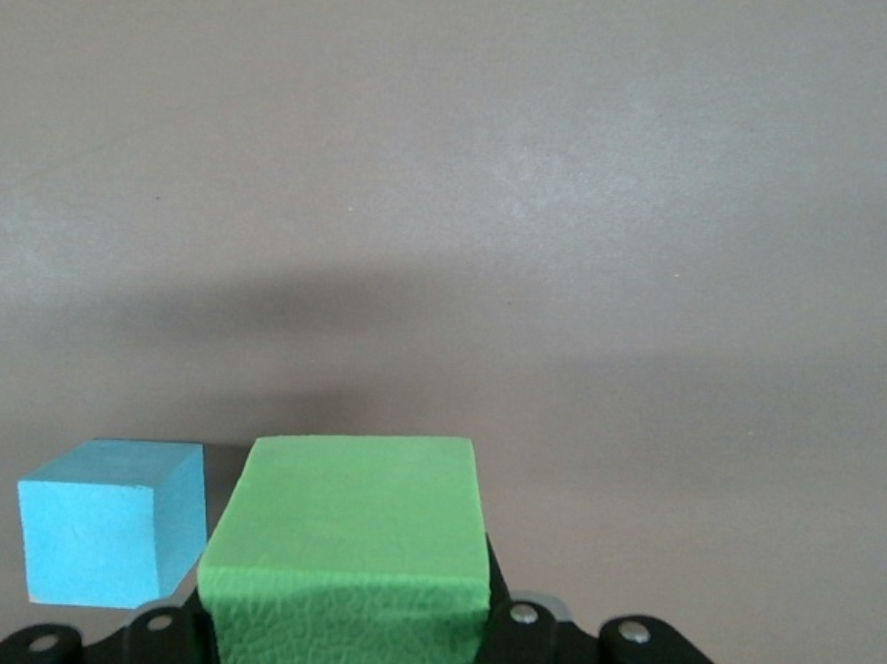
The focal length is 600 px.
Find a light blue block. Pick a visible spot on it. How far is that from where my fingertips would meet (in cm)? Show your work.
Where the fingertips would meet: at (360, 555), depth ≈ 16.4 cm
Light blue block: at (105, 537), depth ≈ 25.9 cm
Ahead = object depth - fingertip depth = 25.9 - 16.4 = 9.5 cm
Right of the fingertips ≈ -11.8 cm
Down from the fingertips ≈ 2.7 cm
Total distance = sqrt(ahead^2 + right^2 + down^2) = sqrt(9.5^2 + (-11.8)^2 + 2.7^2) = 15.4 cm
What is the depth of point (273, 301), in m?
0.296
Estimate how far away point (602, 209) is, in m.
0.279
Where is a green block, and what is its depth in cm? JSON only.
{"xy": [349, 528], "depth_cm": 12.6}
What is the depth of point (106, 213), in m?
0.294
